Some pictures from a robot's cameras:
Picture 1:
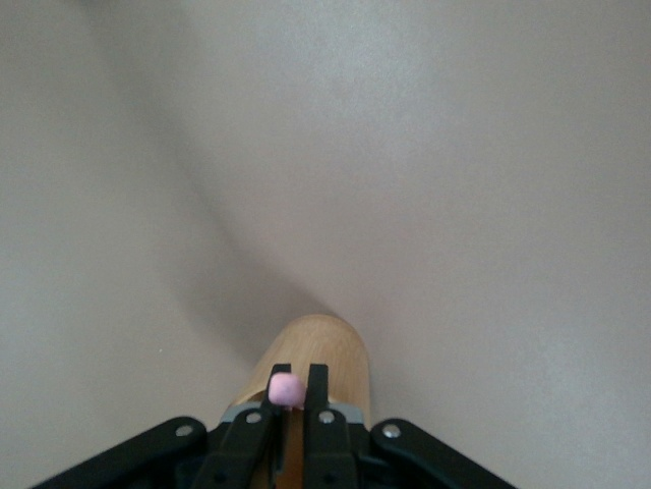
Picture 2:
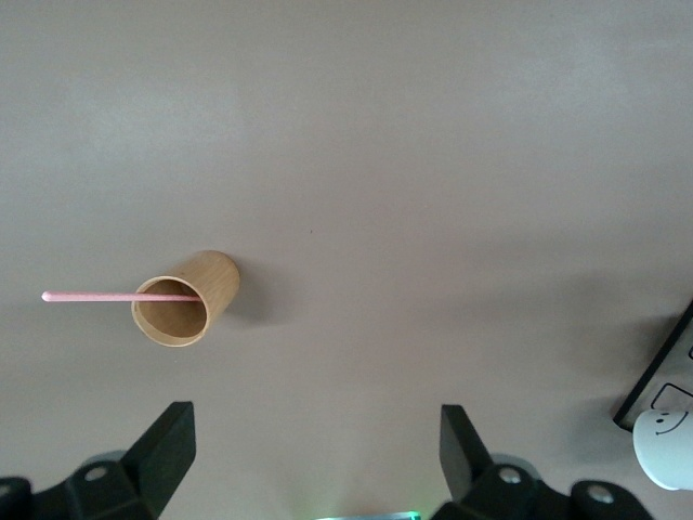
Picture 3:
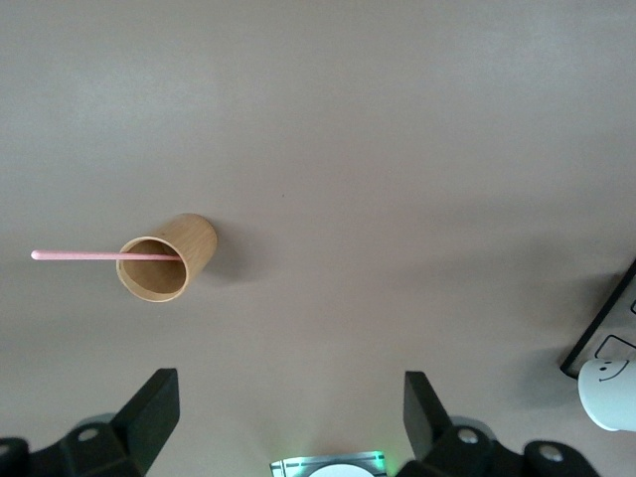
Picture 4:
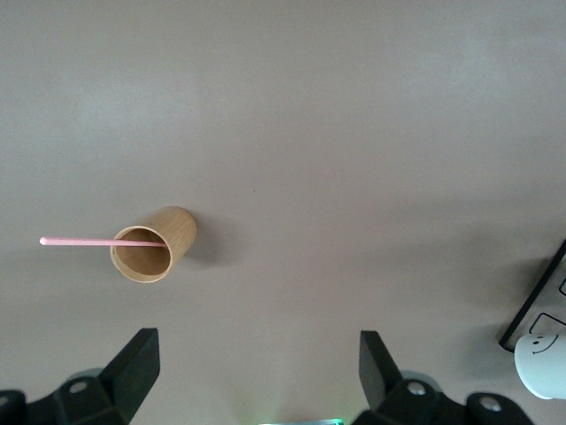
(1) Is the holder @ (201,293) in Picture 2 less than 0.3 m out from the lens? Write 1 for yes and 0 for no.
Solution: 0
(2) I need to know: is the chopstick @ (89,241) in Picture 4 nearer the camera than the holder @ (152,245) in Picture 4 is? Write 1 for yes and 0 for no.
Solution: 1
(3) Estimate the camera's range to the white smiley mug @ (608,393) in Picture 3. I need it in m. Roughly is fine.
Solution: Around 0.49 m.
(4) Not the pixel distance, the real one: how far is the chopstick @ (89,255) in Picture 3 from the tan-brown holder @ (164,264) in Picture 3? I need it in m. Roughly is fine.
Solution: Looks like 0.13 m.
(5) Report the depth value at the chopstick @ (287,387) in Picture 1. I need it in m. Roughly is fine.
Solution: The chopstick @ (287,387) in Picture 1 sits about 0.14 m away.
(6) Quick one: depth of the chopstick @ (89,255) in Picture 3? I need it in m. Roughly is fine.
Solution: Roughly 0.38 m.
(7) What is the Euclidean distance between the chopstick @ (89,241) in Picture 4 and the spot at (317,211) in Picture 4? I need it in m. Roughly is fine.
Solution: Approximately 0.33 m.
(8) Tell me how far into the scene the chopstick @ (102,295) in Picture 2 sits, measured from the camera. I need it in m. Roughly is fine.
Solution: 0.38 m or so.
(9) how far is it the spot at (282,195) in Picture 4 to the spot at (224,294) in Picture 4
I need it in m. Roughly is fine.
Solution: It comes to 0.20 m.
